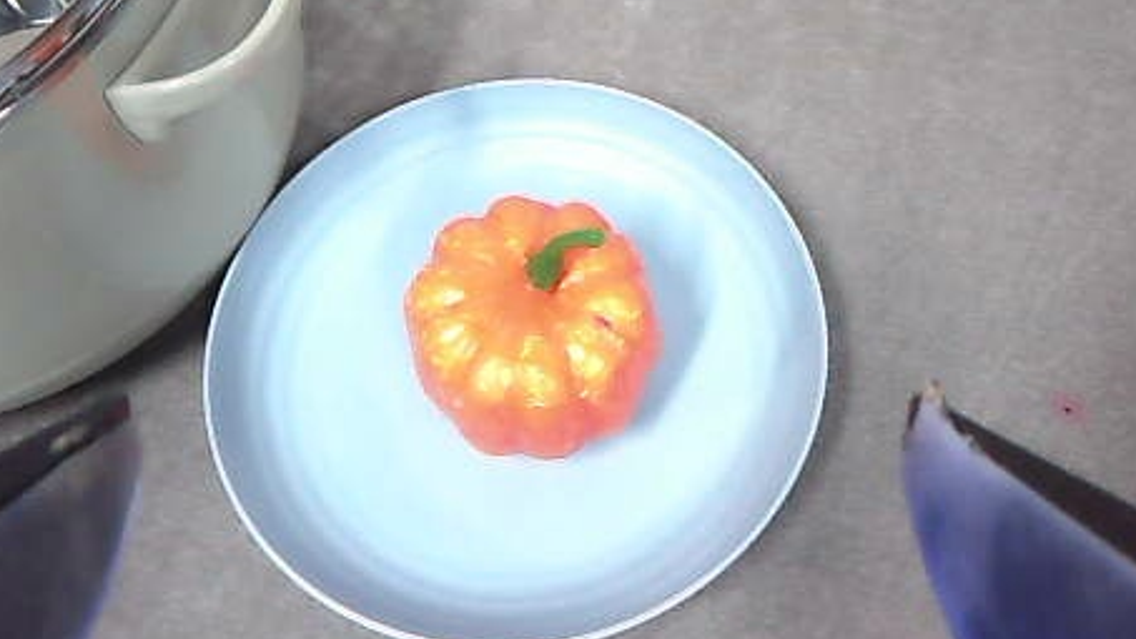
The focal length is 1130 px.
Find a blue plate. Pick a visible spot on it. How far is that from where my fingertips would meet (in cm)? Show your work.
Where the fingertips would meet: pixel (523, 425), depth ≈ 13.4 cm
Blue plate: pixel (445, 547), depth ≈ 34.8 cm
Ahead = object depth - fingertip depth = 34.8 - 13.4 = 21.4 cm
Right of the fingertips ≈ -2.4 cm
Down from the fingertips ≈ 7.9 cm
Distance = √(ahead² + right² + down²) = √(21.4² + (-2.4)² + 7.9²) = 22.9 cm
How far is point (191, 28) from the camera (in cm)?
32.5
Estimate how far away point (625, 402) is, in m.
0.331
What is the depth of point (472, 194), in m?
0.413
